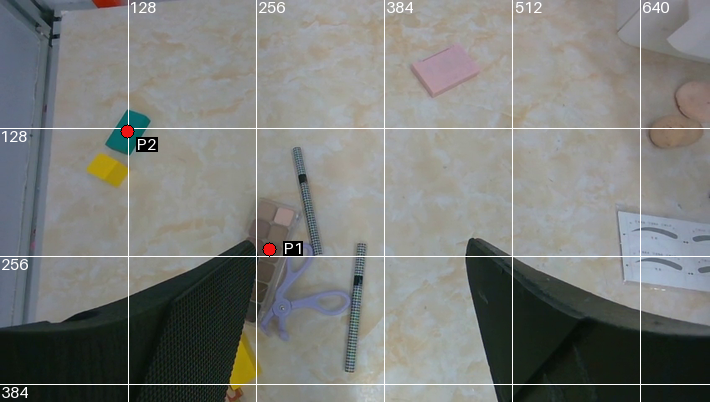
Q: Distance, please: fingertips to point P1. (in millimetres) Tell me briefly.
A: approx 263 mm
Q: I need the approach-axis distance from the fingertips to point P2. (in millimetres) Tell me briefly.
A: Looks like 249 mm.
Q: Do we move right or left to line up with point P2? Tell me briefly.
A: Pretty sure it's left.
